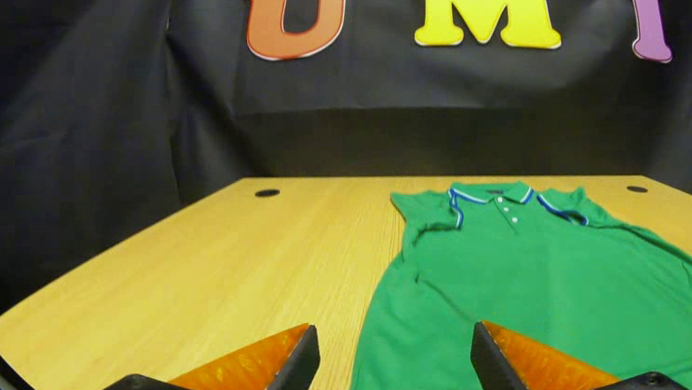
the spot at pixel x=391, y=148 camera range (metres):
0.657
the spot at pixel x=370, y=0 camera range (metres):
0.559
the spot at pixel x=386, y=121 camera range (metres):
0.634
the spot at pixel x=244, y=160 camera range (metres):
0.752
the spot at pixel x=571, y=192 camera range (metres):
0.453
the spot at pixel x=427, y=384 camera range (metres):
0.173
